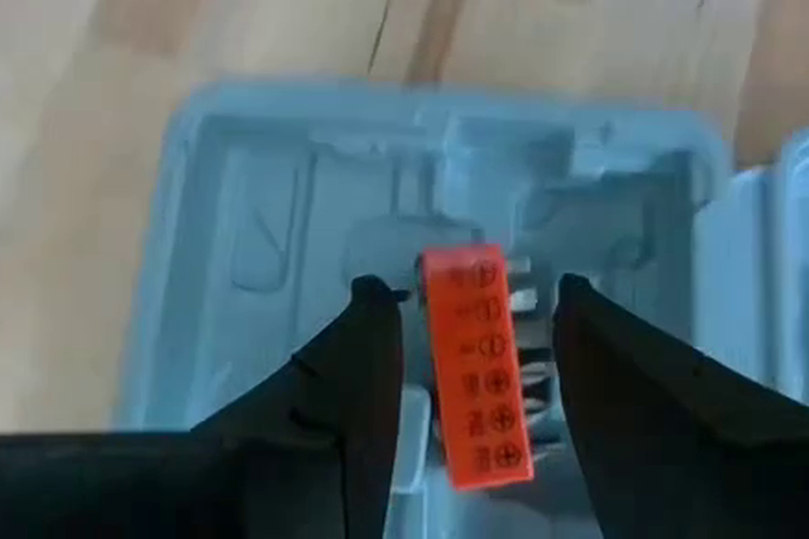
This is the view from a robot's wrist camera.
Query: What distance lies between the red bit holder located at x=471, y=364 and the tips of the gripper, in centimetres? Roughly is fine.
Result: 2 centimetres
